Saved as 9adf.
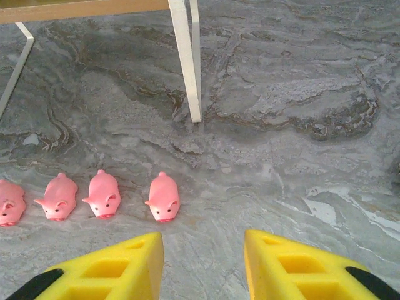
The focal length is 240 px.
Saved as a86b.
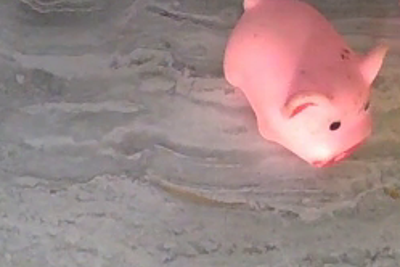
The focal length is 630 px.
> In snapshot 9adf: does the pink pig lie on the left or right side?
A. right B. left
B. left
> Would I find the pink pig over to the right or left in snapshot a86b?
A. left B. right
B. right
